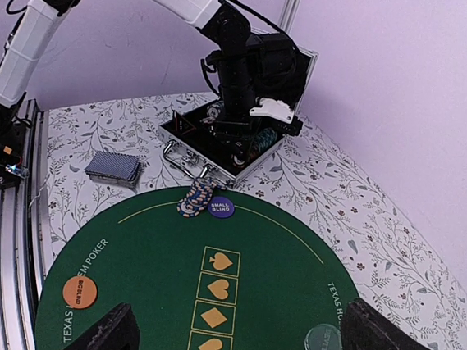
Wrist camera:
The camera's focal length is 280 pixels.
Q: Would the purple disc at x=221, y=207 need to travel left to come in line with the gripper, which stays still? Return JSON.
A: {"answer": false}
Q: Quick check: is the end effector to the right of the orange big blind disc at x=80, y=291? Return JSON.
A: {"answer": true}
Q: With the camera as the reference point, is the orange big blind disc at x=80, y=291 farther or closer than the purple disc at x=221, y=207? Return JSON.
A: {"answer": "closer"}
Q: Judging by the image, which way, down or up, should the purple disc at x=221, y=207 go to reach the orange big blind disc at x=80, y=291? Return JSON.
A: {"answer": "down"}
